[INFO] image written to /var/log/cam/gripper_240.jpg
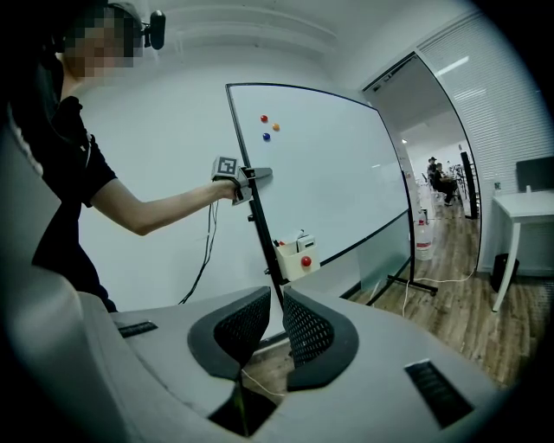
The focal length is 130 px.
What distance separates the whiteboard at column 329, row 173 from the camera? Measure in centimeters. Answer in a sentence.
I'd estimate 56.0 cm.
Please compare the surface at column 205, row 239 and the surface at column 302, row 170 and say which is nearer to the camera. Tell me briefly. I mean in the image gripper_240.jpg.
the surface at column 302, row 170
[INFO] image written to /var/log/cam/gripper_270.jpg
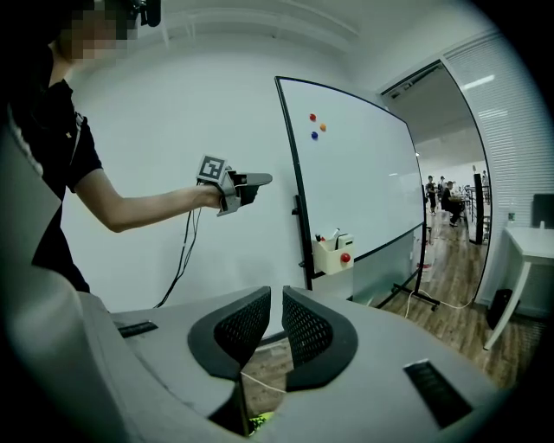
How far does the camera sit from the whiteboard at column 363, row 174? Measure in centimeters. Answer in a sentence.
It's 51.2 cm away.
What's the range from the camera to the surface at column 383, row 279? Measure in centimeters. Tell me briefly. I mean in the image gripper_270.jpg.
Estimated at 113.7 cm.
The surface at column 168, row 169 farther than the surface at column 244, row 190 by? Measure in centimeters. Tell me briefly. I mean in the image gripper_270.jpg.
Roughly 31.9 cm.
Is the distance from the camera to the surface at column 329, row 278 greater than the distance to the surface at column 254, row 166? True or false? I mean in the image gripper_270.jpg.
True
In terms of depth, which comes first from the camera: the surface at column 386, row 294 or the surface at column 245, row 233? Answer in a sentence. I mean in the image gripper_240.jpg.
The surface at column 245, row 233 is closer to the camera.
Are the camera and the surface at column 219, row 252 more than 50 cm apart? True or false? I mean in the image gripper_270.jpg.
True
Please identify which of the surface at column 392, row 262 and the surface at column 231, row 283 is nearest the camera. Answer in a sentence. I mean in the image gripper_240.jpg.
The surface at column 231, row 283 is closer to the camera.
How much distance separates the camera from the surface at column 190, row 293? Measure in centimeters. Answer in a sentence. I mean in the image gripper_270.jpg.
Its depth is about 73.5 cm.
